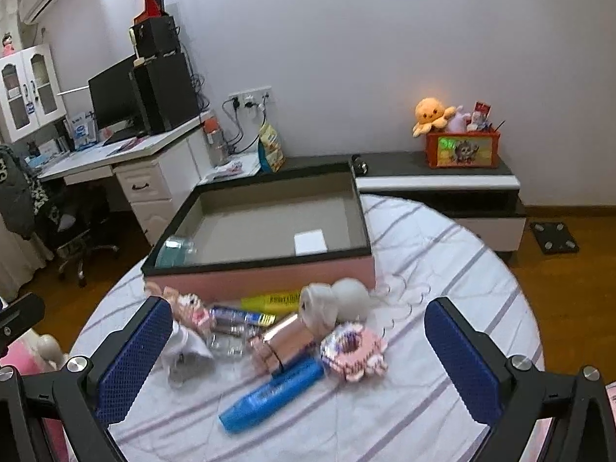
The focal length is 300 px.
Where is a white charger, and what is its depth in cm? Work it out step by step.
Position in the image: (310, 242)
Edge pixels: (294, 244), (324, 240)
Size in pixels = √((324 − 294)² + (244 − 240)²) = 30 px
Physical size ≈ 3.8 cm
Depth = focal length × physical size / size in pixels = 300 × 3.8 / 30 = 38.0 cm
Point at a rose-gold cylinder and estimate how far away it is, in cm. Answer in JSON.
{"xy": [283, 339], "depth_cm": 24.6}
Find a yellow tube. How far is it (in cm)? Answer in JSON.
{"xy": [271, 301], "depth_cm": 32.0}
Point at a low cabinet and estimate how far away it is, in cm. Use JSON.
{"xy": [440, 178], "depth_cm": 111.7}
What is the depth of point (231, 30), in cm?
128.6
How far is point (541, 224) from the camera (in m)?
1.253
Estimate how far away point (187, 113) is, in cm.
141.0
